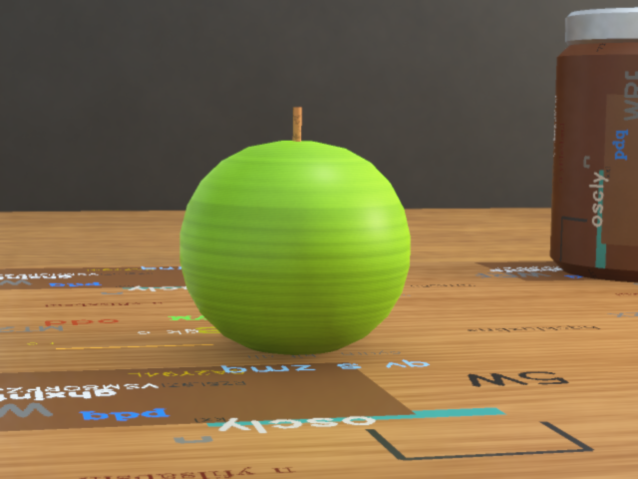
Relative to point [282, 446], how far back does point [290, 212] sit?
around 7.3 cm

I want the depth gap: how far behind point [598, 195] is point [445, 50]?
around 40.7 cm

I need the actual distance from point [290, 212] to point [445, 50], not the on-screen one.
around 63.7 cm

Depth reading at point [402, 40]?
around 96.9 cm

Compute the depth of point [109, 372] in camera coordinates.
around 36.7 cm

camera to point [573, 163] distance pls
around 58.3 cm

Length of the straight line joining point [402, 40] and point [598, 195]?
around 42.1 cm

